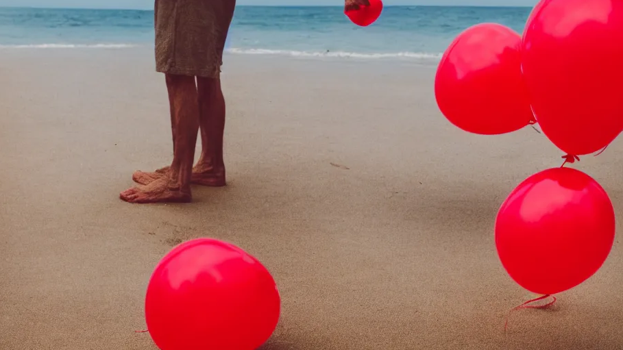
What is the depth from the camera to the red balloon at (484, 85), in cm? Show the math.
Edge pixels: (484, 23), (484, 134)
Real size across the line of sight ≈ 32.4 cm
Size in the image = 134 − 23 = 111 px
Focal length ≈ 680 px
Depth = focal length × real size / size in the image = 680 × 32.4 / 111 = 198.5 cm
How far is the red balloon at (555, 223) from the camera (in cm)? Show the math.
Edge pixels: (555, 167), (555, 294)
Real size across the line of sight ≈ 29.2 cm
Size in the image = 294 − 167 = 127 px
Depth = focal length × real size / size in the image = 680 × 29.2 / 127 = 156.3 cm
